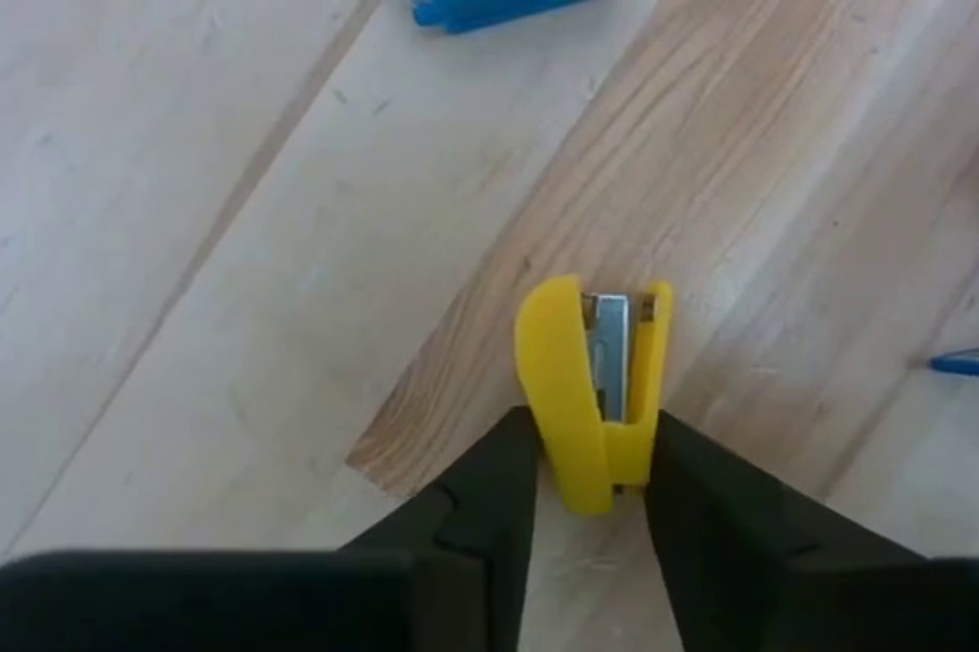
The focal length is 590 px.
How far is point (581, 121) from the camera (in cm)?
11.1
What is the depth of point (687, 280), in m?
0.110
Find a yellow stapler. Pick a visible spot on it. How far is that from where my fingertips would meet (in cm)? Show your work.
Where the fingertips would meet: pixel (591, 432), depth ≈ 10.9 cm
Yellow stapler: pixel (592, 336), depth ≈ 9.8 cm
Forward = object depth − fingertip depth = 9.8 − 10.9 = -1.1 cm
Right of the fingertips ≈ -0.1 cm
Down from the fingertips ≈ -1.8 cm
Total distance = √(forward² + right² + down²) = √((-1.1)² + (-0.1)² + (-1.8)²) = 2.1 cm
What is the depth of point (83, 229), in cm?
11.3
